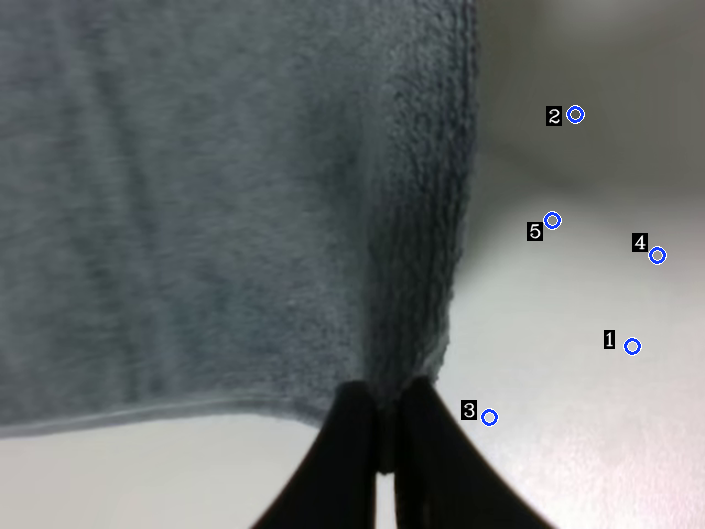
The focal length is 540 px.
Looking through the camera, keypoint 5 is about 163 mm away.
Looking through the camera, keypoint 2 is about 154 mm away.
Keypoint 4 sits 155 mm from the camera.
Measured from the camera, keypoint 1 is 160 mm away.
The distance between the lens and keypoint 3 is 179 mm.
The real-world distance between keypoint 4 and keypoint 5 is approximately 29 mm.
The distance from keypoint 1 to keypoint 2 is 69 mm.
